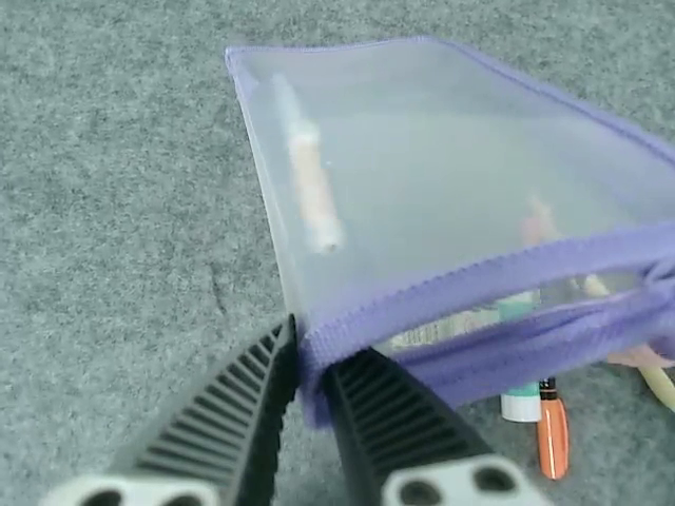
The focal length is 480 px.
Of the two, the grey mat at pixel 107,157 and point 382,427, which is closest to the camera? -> point 382,427
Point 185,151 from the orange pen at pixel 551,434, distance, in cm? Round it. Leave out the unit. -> 25
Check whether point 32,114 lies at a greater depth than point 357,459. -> Yep.
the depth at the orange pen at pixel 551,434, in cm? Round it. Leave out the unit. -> 25
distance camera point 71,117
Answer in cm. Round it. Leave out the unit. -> 25
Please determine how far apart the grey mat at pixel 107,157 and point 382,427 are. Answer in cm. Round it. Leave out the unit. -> 23
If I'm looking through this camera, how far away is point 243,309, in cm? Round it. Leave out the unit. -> 25
